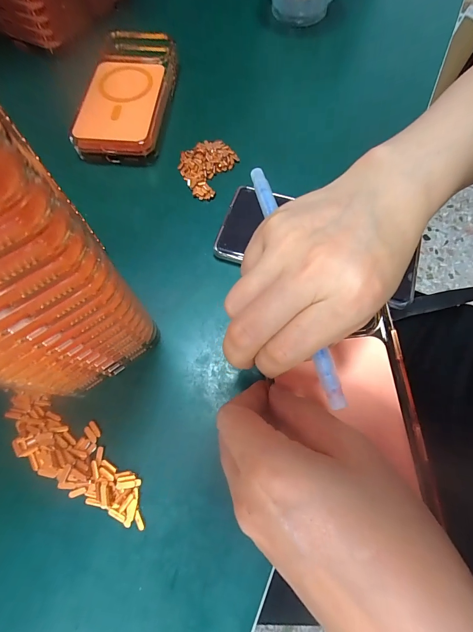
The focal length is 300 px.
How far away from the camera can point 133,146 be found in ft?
0.918

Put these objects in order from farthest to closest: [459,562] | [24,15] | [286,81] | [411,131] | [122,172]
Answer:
[286,81] > [24,15] > [122,172] > [411,131] > [459,562]

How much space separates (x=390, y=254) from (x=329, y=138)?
2.028 feet

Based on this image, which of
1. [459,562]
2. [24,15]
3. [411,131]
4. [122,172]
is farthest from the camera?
[24,15]

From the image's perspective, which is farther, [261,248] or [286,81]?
[286,81]

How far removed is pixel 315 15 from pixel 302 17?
0.019 metres

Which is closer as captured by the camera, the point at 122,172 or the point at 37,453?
the point at 37,453

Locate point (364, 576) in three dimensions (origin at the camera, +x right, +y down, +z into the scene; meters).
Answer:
(0.044, 0.089, 0.103)

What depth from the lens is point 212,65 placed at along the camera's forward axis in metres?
0.466

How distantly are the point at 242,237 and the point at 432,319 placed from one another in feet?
0.942

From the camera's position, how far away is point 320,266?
0.130m

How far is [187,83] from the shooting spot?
509 mm

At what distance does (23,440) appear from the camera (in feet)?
0.664

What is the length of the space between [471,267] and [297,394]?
1.330 m

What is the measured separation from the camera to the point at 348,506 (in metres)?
0.110

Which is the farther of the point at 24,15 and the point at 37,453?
the point at 24,15

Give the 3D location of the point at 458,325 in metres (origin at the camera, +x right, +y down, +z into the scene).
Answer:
(0.269, 0.011, 0.365)

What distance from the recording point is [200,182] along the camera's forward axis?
11.08 inches

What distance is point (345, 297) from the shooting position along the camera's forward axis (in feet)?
0.421

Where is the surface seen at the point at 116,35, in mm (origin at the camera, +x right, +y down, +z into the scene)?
(-133, -309, 332)

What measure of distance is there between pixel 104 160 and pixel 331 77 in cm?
42.0

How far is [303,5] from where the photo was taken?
35.9 centimetres

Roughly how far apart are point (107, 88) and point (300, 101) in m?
0.364
